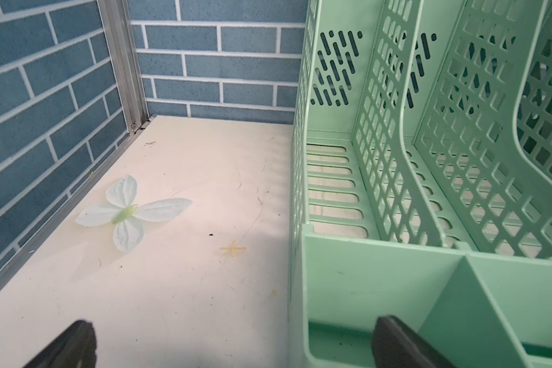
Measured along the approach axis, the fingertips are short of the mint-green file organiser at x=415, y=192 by 10.0 cm.
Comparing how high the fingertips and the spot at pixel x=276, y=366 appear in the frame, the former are higher.
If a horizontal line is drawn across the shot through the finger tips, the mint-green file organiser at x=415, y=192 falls above it.
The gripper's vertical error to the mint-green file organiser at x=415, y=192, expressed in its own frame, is 2.2 cm down.
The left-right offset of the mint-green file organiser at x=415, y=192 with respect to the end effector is 11.9 cm to the right.
